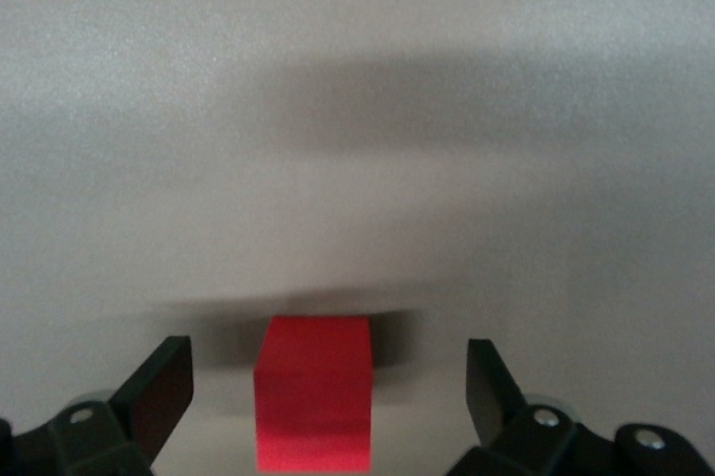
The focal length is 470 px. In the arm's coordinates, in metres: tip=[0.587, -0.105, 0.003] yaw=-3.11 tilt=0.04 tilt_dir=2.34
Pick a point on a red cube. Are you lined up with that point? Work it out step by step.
Red cube: at (314, 364)
Spot straight below the gripper: (330, 368)
Error right in the image ≈ -0.004 m
Error up in the image ≈ 0.013 m
Image right, in the arm's axes = (cos(yaw), sin(yaw)) = (cos(-3.11), sin(-3.11)) = (-1.000, -0.032)
Image up, in the arm's axes = (-sin(yaw), cos(yaw)) = (0.032, -1.000)
Move = error right × image right + error up × image up = -0.004 × (-1.000, -0.032) + 0.013 × (0.032, -1.000) = (0.004, -0.013) m
Target = tip + move = (0.587, -0.105) + (0.004, -0.013) = (0.591, -0.118) m
Length of the move = √(0.004² + (-0.013)²) = 0.014 m
Lined up (within 0.02 m)? 0.014 < 0.02, so yes
